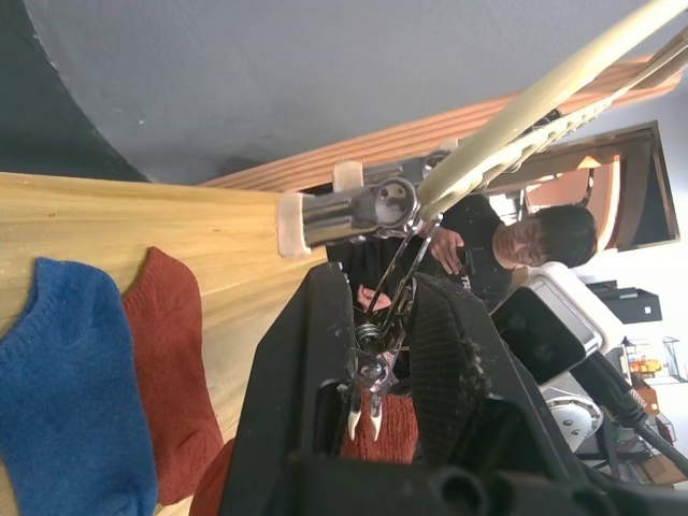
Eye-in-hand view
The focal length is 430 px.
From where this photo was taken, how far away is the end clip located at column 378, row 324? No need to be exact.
It's roughly 106 mm from the lens.
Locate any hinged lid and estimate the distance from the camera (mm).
I'd need a view that shows the hinged lid, and this one doesn't.
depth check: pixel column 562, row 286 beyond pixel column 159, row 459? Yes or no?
No.
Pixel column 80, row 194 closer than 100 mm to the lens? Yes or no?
No.
